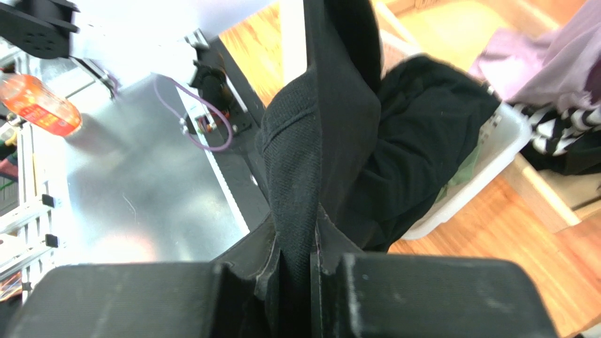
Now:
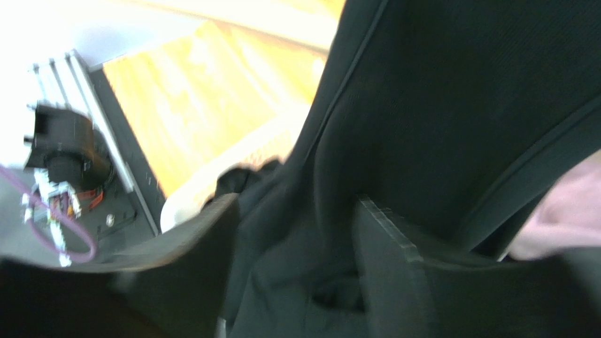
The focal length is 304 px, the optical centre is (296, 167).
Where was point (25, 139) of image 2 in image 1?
[193, 62]
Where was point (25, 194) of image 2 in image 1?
[181, 118]
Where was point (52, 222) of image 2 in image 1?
[199, 133]
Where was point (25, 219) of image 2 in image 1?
[183, 132]
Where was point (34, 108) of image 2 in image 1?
[194, 46]
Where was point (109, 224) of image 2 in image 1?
[235, 130]
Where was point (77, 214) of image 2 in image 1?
[213, 128]
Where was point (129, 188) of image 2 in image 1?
[245, 109]
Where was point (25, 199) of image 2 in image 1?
[182, 120]
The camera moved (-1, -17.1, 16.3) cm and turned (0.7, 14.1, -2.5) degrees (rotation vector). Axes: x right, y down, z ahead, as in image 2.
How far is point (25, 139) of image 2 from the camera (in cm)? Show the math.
In image 1: (193, 62)
Lens distortion: small
With the camera's turn undone = (193, 62) rotated by (-0.7, -14.1, 2.5) degrees = (106, 47)
Disparity in y = 47 − 139 = -92 px
Pixels from centre = 47 − 167 = -120 px
Depth = (focal length × move down − pixels from centre × move ahead) ÷ disparity = (304 × (-17.1) − (-120) × 16.3) ÷ (-92) = (-5198.4 − (-1956)) ÷ (-92) = -3242.4 ÷ (-92) = 35.2 cm
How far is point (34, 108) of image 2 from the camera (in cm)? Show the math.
In image 1: (194, 46)
Lens distortion: small
With the camera's turn undone = (194, 46) rotated by (-0.7, -14.1, 2.5) degrees = (108, 29)
Disparity in y = 29 − 108 = -79 px
Pixels from centre = 29 − 167 = -138 px
Depth = (focal length × move down − pixels from centre × move ahead) ÷ disparity = (304 × (-17.1) − (-138) × 16.3) ÷ (-79) = (-5198.4 − (-2249.4)) ÷ (-79) = -2949 ÷ (-79) = 37.3 cm
